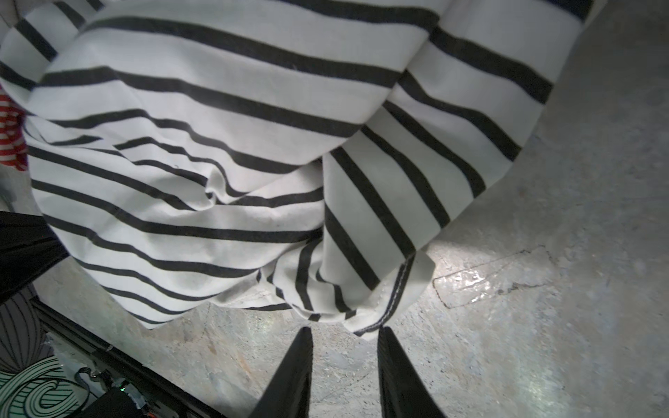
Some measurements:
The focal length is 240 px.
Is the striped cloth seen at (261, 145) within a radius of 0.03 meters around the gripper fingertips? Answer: no
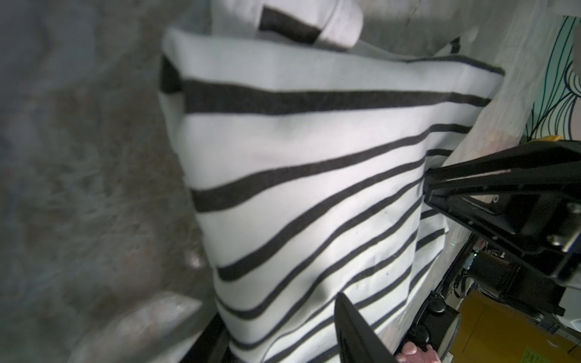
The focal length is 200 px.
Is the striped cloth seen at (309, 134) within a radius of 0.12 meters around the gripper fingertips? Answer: yes
